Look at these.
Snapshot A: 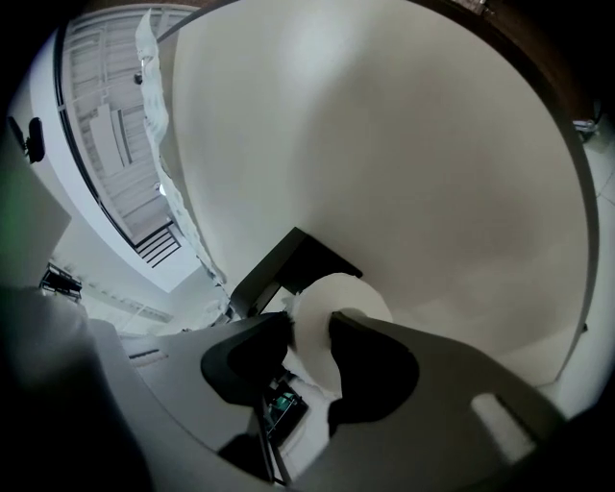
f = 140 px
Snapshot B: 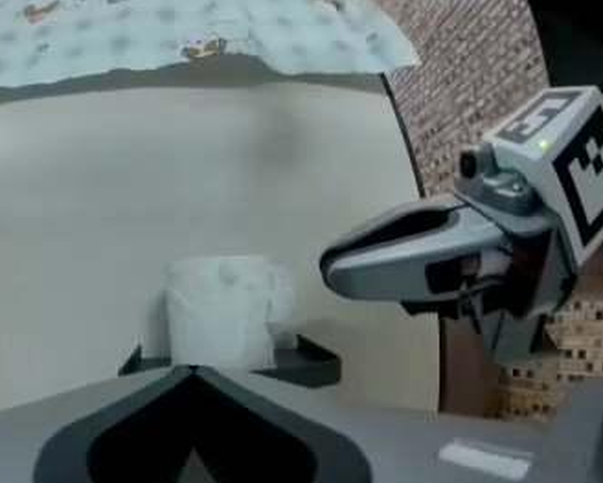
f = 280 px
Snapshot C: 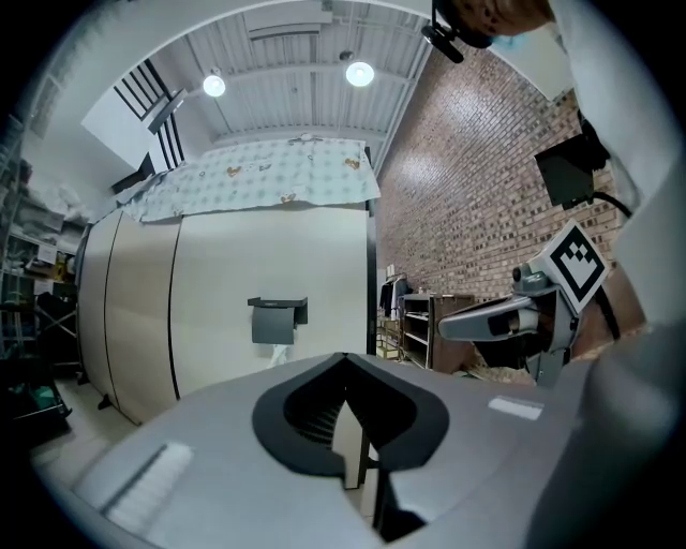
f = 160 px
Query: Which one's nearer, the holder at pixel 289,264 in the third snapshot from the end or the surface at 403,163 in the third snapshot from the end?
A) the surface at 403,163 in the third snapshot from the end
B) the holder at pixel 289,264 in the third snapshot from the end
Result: A
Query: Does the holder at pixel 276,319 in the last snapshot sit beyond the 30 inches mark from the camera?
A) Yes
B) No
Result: B
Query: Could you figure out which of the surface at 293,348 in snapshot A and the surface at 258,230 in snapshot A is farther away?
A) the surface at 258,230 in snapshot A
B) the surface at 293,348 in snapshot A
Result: A
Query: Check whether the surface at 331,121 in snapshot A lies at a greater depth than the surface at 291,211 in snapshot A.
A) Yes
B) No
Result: B
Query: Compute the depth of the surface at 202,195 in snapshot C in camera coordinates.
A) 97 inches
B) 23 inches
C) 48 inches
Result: B
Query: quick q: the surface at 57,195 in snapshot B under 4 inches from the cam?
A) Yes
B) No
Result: B
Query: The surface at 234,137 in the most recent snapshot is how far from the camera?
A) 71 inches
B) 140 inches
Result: B
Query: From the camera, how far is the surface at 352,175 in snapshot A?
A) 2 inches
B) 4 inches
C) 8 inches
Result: B
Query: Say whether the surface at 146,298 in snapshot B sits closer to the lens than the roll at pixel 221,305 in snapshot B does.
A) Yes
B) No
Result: B
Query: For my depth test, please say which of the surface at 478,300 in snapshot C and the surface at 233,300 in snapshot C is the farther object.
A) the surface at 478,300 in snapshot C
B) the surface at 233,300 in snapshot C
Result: A
